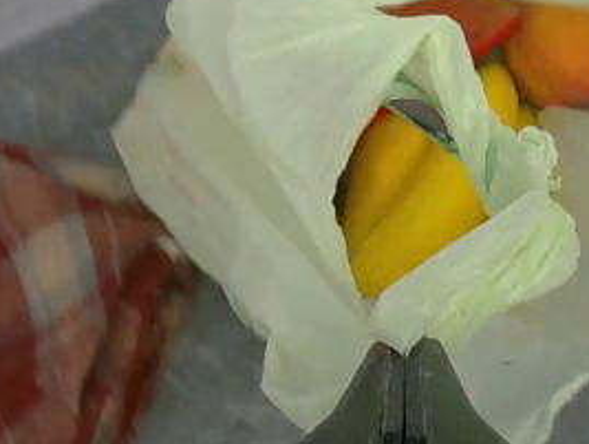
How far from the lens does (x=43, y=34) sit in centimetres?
53.8

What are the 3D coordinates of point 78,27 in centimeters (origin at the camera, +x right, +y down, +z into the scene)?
(-12.6, -11.5, 53.8)

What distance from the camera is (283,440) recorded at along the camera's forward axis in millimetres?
431

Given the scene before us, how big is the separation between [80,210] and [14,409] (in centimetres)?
9.8

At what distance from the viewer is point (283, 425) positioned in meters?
0.434

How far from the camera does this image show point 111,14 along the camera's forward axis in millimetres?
539

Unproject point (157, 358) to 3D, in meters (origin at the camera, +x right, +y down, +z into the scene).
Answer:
(-0.067, 0.069, 0.443)

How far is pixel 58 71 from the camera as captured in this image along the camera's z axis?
527 mm

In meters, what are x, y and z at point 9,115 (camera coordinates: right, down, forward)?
(-0.159, -0.060, 0.518)

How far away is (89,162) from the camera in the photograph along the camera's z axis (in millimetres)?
502

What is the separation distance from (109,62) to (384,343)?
410 mm

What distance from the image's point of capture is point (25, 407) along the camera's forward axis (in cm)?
41.8

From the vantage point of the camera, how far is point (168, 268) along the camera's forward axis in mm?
421

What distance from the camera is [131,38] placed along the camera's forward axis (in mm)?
531
